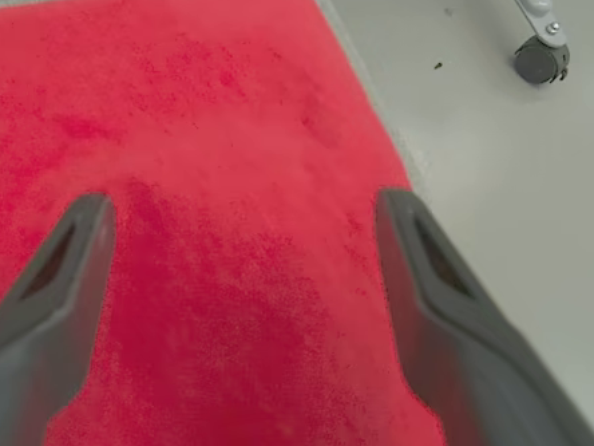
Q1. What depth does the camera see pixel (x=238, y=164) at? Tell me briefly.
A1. Pixel (x=238, y=164) has a depth from the camera of 145 mm.

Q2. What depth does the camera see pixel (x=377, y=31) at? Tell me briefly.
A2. Pixel (x=377, y=31) has a depth from the camera of 738 mm.

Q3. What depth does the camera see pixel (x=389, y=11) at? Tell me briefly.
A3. Pixel (x=389, y=11) has a depth from the camera of 757 mm.

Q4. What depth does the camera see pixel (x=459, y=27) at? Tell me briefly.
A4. Pixel (x=459, y=27) has a depth from the camera of 791 mm.

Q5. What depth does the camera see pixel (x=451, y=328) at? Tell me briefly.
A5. Pixel (x=451, y=328) has a depth from the camera of 81 mm.

